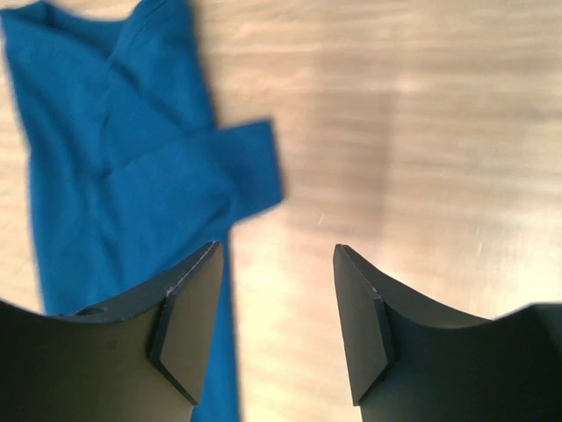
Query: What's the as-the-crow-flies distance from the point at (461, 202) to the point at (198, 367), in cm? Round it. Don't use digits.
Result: fifteen centimetres
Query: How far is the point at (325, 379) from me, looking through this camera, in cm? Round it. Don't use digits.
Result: twenty-three centimetres
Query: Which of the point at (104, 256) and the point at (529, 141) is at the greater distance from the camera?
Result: the point at (104, 256)
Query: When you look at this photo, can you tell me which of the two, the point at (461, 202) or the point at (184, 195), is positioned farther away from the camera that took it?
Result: the point at (184, 195)
